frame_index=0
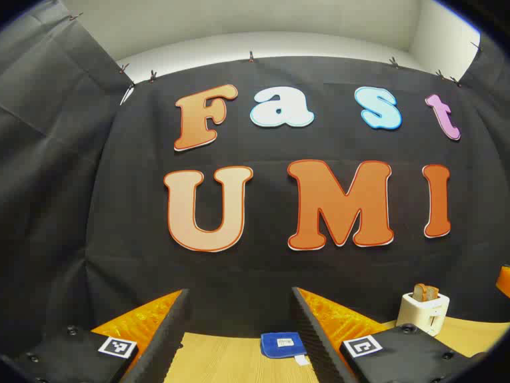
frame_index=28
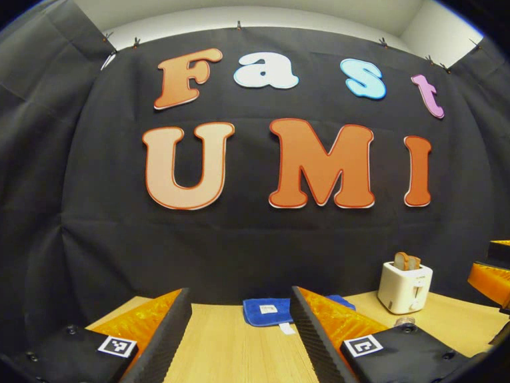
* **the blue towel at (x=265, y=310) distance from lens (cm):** 56.4
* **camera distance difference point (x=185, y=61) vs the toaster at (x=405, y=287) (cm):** 23.9
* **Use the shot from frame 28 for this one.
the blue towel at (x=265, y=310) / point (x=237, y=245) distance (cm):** 25.2
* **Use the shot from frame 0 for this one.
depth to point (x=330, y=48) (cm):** 109.8
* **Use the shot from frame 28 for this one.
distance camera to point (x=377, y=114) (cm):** 65.1
